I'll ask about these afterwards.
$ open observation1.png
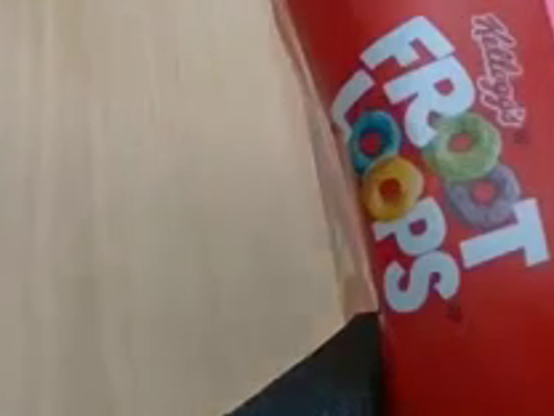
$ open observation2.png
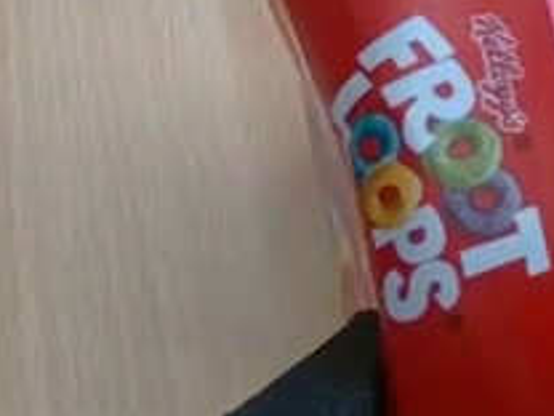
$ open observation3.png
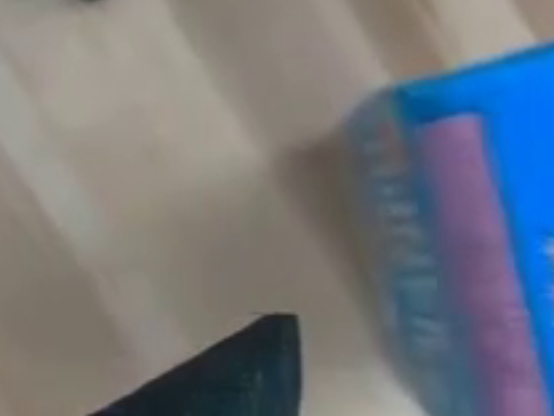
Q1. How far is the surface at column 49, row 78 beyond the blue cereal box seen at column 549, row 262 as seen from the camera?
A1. 0.127 metres

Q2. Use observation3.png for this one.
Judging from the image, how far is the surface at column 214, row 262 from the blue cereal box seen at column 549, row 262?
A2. 0.142 metres

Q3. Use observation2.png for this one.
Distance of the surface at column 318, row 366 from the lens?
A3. 0.090 metres

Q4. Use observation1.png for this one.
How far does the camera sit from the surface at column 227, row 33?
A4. 0.251 metres

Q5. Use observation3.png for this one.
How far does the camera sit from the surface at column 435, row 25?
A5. 0.254 metres

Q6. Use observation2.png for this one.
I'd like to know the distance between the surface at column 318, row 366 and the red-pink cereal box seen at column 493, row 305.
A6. 0.019 metres

